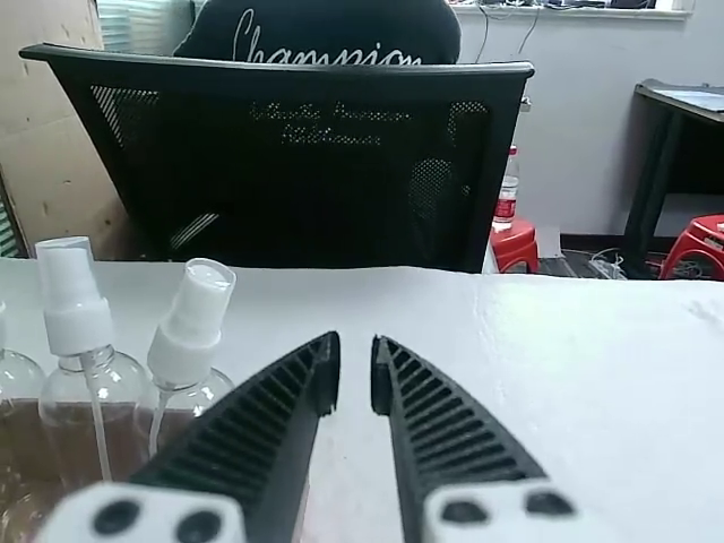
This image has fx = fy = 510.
**Looking at this photo, what's the depth of point [350, 276] in centimetres?**
It's roughly 48.2 cm from the lens.

**Depth to point [594, 298], please. Use centimetres.**
I'd say 45.6 cm.

**Which lies at the greater depth: point [545, 292] or point [613, 265]?**
Point [613, 265] is farther.

**Which object has the greater depth, point [542, 189] or point [668, 375]?**
Point [542, 189] is more distant.

**Work out how far point [660, 440] is from the camera's viewpoint. Use centimetres.**
Somewhere near 30.6 cm.

**how far apart point [545, 292] and point [542, 189]
Use centimetres.**
They're about 175.0 cm apart.

